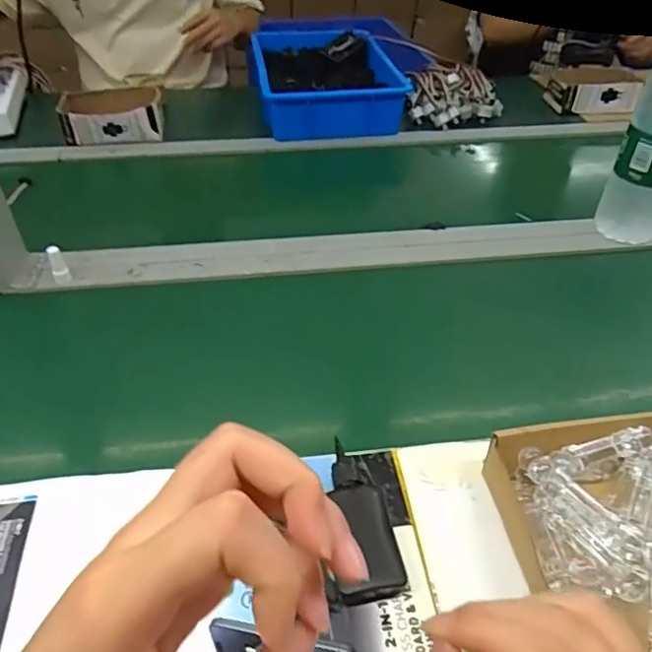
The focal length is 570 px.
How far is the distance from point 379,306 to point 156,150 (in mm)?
492

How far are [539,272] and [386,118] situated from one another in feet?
1.37

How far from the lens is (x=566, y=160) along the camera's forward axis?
56.02 inches

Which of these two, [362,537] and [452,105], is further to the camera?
[452,105]

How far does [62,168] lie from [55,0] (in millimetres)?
579

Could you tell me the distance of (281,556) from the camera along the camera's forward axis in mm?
146

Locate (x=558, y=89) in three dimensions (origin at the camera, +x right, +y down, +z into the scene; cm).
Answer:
(50.5, -51.3, 122.7)

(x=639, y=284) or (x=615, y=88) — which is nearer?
(x=639, y=284)

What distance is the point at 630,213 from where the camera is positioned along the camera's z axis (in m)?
0.81

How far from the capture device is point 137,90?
1137 millimetres

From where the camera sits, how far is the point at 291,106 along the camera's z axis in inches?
40.67

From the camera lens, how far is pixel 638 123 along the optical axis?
75.1cm

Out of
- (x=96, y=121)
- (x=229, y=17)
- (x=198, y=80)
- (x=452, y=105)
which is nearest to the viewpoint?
(x=96, y=121)

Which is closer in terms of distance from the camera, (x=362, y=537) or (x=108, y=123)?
(x=362, y=537)

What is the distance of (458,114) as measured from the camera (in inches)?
44.73

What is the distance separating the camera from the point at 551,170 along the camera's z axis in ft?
4.71

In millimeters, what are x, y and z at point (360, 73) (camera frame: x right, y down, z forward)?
(80, -578, 1295)

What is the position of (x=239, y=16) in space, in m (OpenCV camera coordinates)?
(-0.197, -0.710, 1.297)

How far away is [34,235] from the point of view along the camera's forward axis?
1.01m

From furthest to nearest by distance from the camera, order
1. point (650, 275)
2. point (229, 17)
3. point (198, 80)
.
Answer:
point (198, 80)
point (229, 17)
point (650, 275)

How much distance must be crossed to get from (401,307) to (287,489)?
88.1 cm

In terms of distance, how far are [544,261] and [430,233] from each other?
0.21m

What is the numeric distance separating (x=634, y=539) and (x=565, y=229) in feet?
1.79
